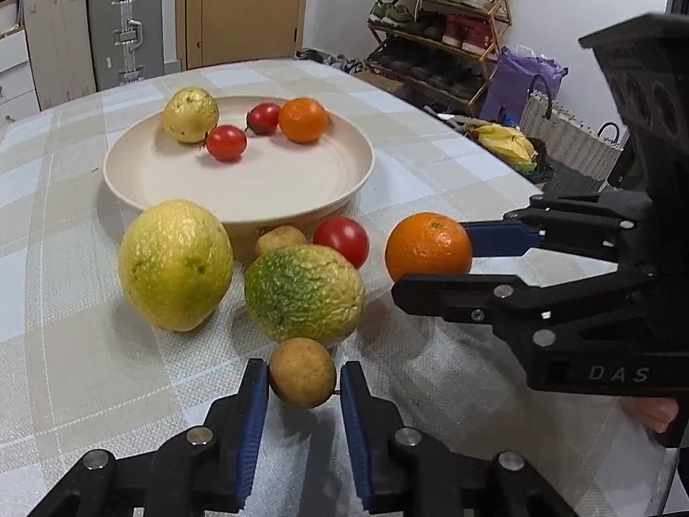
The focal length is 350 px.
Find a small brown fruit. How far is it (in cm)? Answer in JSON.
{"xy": [301, 368], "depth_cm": 11.4}
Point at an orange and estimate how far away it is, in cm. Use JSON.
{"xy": [429, 243], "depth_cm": 13.8}
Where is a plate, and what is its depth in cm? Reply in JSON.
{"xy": [279, 182], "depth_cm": 24.2}
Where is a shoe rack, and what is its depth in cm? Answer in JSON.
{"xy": [498, 17], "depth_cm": 96.9}
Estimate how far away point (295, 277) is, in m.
0.131
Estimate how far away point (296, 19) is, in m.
2.001
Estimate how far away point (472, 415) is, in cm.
14.1
